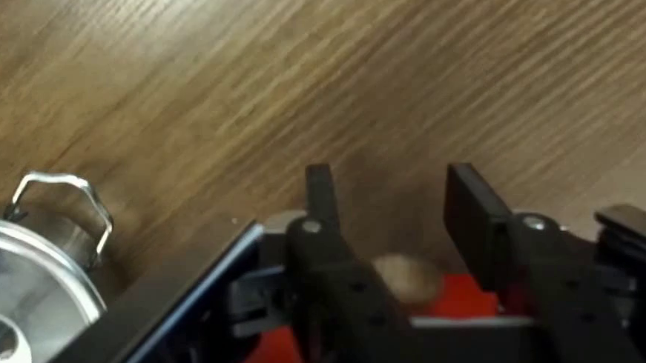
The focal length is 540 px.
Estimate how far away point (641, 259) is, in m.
0.11
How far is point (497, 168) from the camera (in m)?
0.20
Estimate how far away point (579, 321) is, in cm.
8.7
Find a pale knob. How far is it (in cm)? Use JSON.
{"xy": [409, 278], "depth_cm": 21.2}
